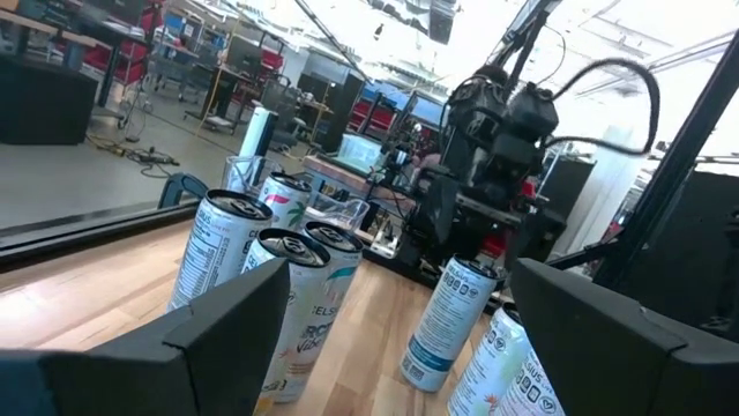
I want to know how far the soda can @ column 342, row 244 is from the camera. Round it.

~13 in.

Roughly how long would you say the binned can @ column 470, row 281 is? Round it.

~6 in.

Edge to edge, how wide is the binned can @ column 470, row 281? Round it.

~2 in.

